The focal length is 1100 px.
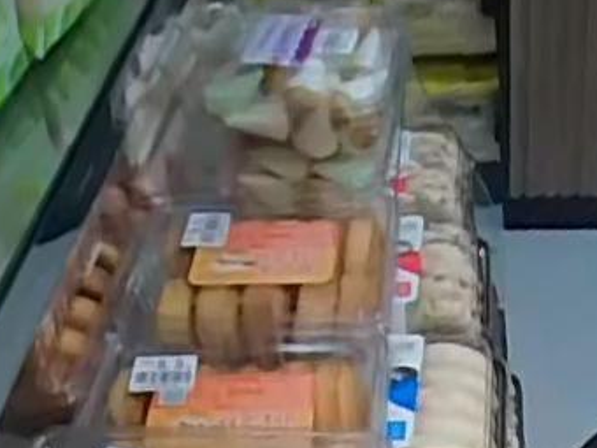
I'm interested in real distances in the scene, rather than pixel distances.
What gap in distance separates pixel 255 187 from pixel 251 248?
0.235 ft

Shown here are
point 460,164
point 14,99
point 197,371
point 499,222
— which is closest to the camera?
point 14,99

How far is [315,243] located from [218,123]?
0.107m

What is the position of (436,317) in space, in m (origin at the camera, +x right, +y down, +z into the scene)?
(0.118, 0.080, 0.933)

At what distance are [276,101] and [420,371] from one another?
0.251 metres

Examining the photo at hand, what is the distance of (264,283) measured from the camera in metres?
0.724

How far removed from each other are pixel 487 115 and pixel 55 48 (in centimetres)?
176.7

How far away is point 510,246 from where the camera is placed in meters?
2.112

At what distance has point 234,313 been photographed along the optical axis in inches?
27.99

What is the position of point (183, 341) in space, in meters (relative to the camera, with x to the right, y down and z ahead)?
(-0.072, 0.075, 0.707)

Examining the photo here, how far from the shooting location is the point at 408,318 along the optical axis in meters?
0.921

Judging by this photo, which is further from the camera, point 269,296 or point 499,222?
point 499,222

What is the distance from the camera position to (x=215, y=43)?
0.841 m

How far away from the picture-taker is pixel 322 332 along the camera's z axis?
2.319ft

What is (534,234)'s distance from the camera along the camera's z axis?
2.174 meters

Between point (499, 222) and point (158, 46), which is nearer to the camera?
point (158, 46)

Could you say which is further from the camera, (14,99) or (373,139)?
(373,139)

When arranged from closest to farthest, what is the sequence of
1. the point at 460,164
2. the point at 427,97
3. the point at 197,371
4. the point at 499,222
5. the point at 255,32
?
the point at 197,371 → the point at 255,32 → the point at 460,164 → the point at 427,97 → the point at 499,222

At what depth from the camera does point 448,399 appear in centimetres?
85.1

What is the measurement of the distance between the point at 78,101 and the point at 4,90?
0.043m

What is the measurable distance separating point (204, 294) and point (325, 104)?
0.551 ft

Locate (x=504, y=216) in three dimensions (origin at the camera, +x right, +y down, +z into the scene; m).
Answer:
(0.405, -0.014, 2.133)

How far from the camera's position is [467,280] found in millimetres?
969
